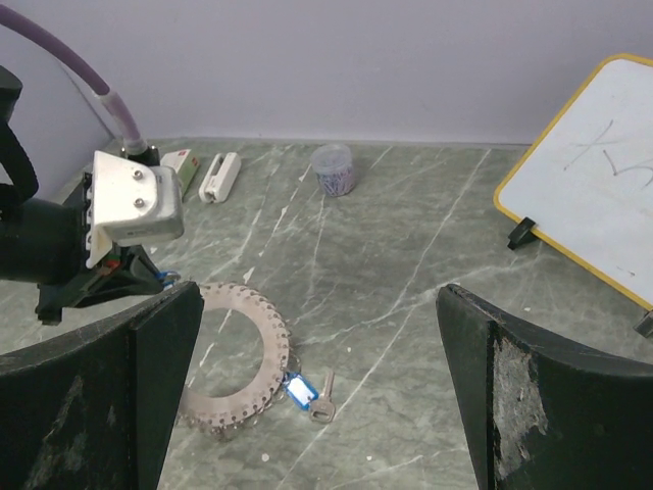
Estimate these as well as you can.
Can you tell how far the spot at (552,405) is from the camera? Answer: Roughly 2.8 in from the viewpoint.
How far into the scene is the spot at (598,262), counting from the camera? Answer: Roughly 15.8 in.
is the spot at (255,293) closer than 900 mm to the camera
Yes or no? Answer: yes
